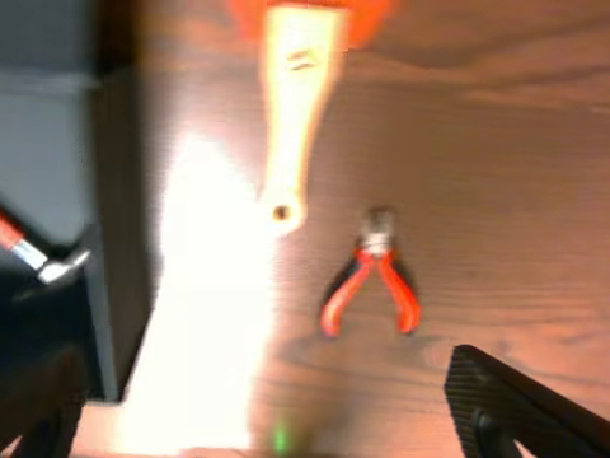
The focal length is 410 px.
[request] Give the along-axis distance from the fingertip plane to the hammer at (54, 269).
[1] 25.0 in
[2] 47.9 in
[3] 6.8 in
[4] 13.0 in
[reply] 3
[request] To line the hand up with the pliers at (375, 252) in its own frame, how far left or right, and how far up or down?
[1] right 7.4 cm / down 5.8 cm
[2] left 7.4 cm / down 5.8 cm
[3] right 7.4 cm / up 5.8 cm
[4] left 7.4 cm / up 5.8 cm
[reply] 1
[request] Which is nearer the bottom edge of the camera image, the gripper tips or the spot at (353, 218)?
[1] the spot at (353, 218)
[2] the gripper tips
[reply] 2
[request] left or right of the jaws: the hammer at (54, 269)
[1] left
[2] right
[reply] 1
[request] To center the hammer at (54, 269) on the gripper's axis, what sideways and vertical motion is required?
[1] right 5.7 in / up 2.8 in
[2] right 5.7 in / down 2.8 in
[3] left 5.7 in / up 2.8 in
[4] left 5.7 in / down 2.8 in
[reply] 4
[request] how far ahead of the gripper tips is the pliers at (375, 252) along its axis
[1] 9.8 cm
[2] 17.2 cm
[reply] 2
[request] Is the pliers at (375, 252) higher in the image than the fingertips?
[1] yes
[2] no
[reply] 1
